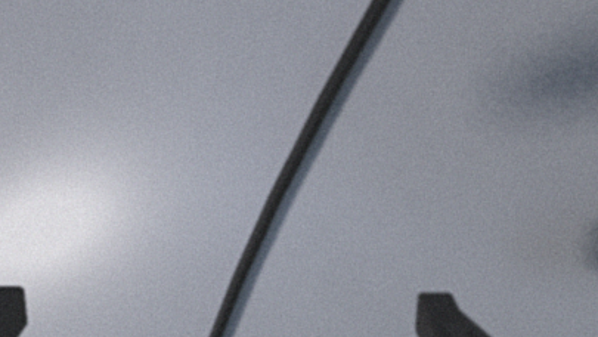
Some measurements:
Prompt: If you measured from the camera, how much farther would pixel (52, 237) be than pixel (141, 6)?
A: 12 cm
B: 7 cm
C: 4 cm
D: 2 cm
Response: C: 4 cm

Prompt: the depth at pixel (436, 277)?
A: 11 cm
B: 23 cm
C: 8 cm
D: 16 cm
Response: D: 16 cm

Prompt: What's the depth to pixel (58, 25)?
A: 2 cm
B: 19 cm
C: 4 cm
D: 9 cm
Response: B: 19 cm

